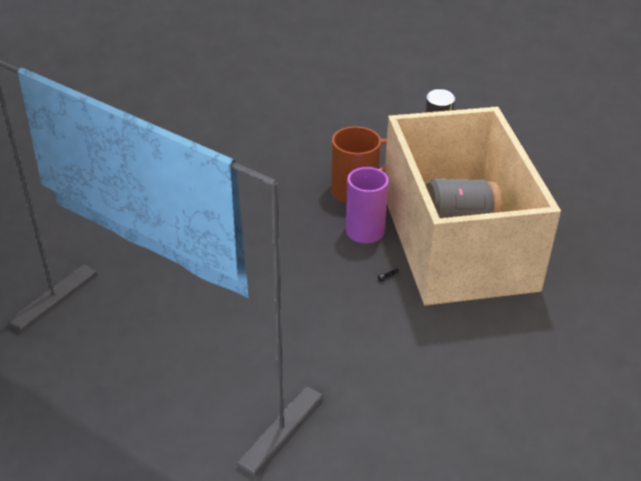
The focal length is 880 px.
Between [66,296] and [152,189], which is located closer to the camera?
[152,189]

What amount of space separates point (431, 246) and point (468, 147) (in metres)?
0.328

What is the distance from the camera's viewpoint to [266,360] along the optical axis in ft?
4.334

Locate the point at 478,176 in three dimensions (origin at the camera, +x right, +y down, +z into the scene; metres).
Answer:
(0.296, -0.121, 1.635)

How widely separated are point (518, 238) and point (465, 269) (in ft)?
0.316

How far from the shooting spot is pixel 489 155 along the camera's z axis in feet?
5.217

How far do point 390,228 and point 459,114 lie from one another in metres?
0.235

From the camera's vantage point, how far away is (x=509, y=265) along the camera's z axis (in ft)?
4.554

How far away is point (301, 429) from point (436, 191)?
1.485 feet

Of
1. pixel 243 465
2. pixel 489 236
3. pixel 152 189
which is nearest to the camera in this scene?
pixel 152 189

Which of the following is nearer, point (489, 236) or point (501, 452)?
point (501, 452)

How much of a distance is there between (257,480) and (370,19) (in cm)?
135.1

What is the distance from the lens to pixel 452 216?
1428 mm

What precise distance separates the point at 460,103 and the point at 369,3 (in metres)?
0.510

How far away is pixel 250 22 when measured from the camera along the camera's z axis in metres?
2.156

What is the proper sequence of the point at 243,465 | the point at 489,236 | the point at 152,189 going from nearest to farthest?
the point at 152,189 → the point at 243,465 → the point at 489,236

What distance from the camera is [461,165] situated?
1612 millimetres

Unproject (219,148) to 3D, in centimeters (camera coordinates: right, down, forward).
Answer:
(-20.0, -18.3, 174.3)

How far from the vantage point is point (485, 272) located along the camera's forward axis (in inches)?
54.65

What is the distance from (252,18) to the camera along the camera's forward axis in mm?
2171

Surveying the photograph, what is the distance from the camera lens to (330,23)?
2.158m

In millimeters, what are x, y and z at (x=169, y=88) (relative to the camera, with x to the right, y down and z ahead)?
(-329, -331, 1915)
